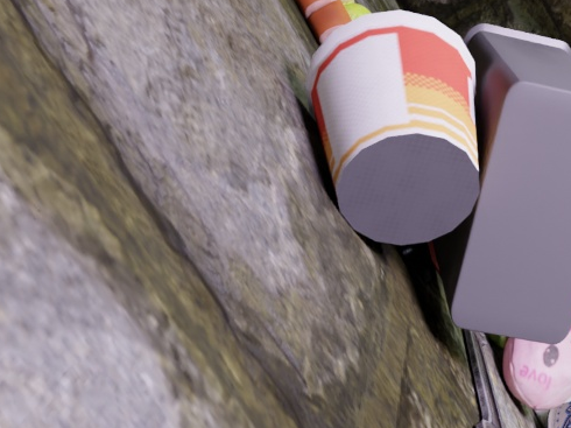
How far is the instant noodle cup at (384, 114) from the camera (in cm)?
73.5
